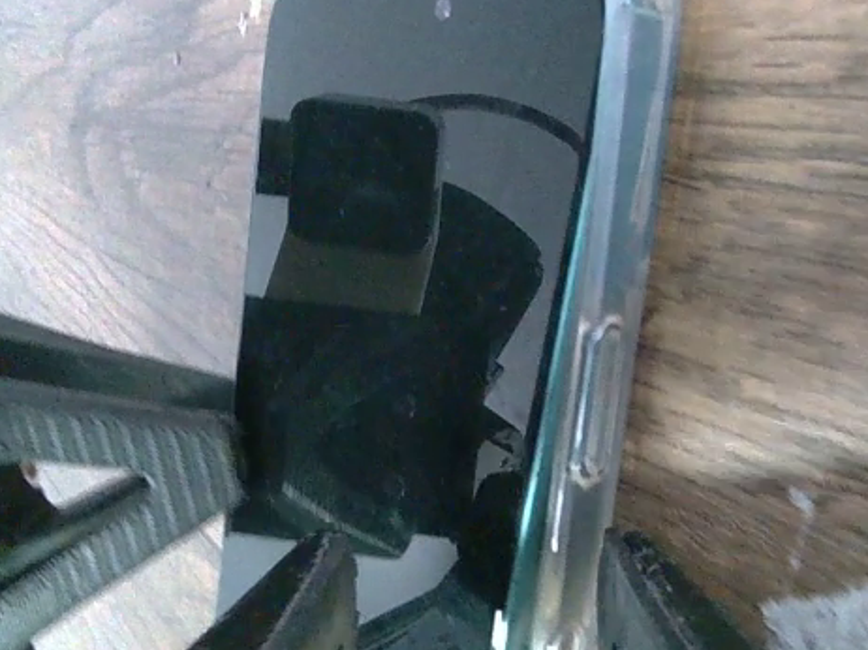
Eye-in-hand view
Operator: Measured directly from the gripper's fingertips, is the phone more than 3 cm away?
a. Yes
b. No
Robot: a.
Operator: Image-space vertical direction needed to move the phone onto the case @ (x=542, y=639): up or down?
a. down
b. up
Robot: a.
